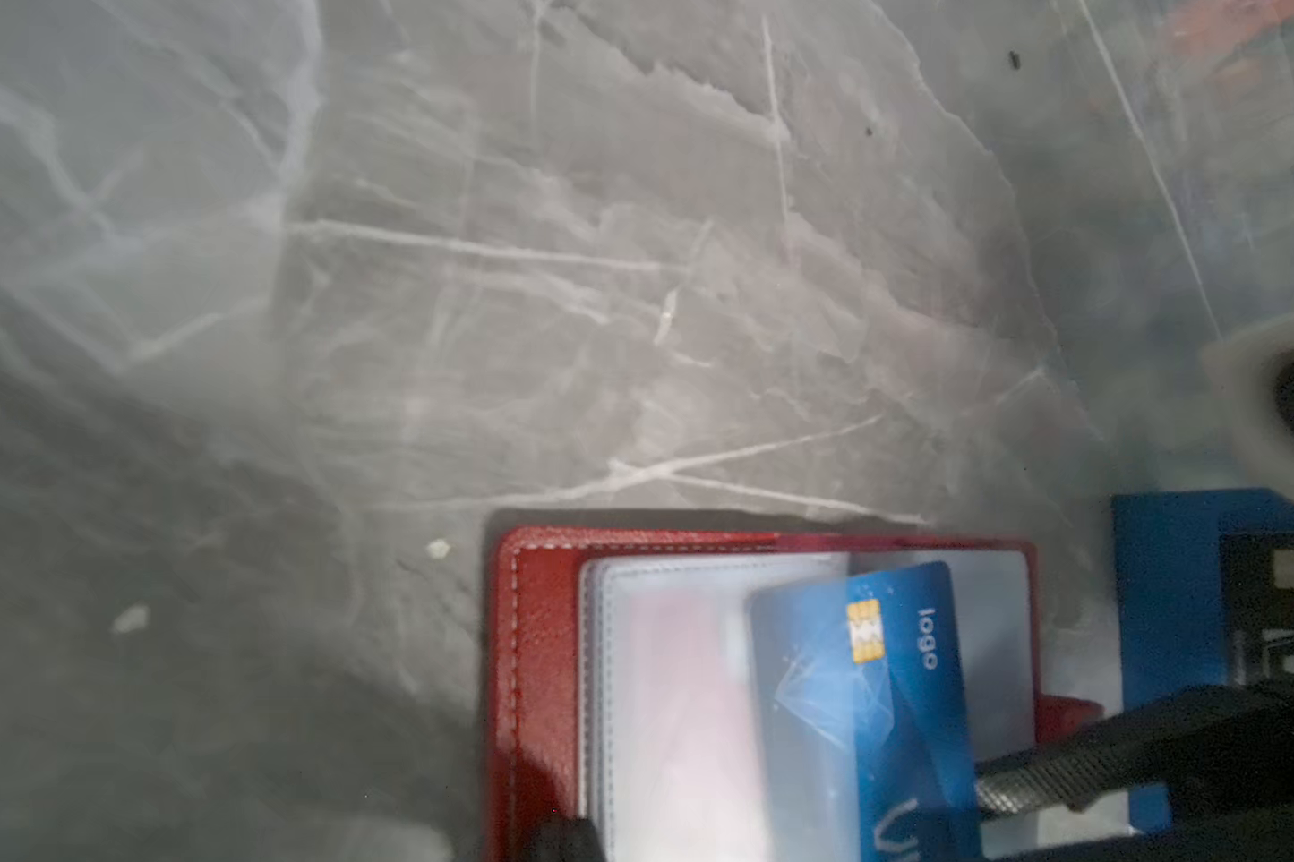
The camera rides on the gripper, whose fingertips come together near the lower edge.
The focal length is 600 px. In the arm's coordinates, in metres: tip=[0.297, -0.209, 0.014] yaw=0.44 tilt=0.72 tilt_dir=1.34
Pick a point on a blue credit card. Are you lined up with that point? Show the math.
Blue credit card: at (855, 645)
Going straight down, the gripper lands at: (552, 843)
Error right in the image ~ 0.059 m
Error up in the image ~ 0.027 m
Image right, in the arm's axes = (cos(yaw), sin(yaw)) = (cos(0.44), sin(0.44)) = (0.905, 0.426)
Image up, in the arm's axes = (-sin(yaw), cos(yaw)) = (-0.426, 0.905)
Move = error right * image right + error up * image up = 0.059 * (0.905, 0.426) + 0.027 * (-0.426, 0.905) = (0.042, 0.050) m
New position = tip + move = (0.297, -0.209) + (0.042, 0.050) = (0.339, -0.159) m
Distance to move = sqrt(0.042**2 + 0.050**2) = 0.065 m
Lined up (within 0.02 m)? 0.065 >= 0.02, so no
